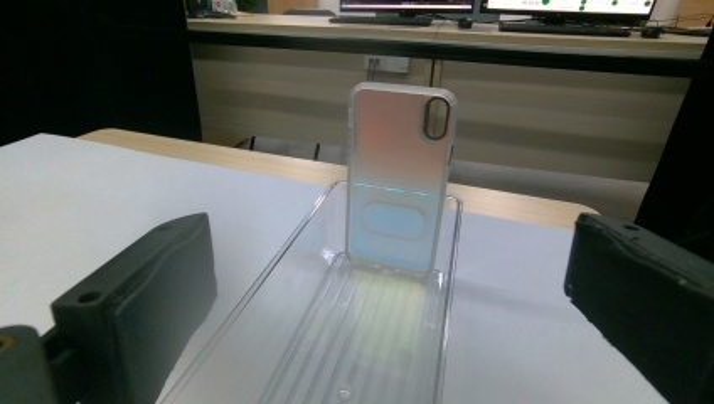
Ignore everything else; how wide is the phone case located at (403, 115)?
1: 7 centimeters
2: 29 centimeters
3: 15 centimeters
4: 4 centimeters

1

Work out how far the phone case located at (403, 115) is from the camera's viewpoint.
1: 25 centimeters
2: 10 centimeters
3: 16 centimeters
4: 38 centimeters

1

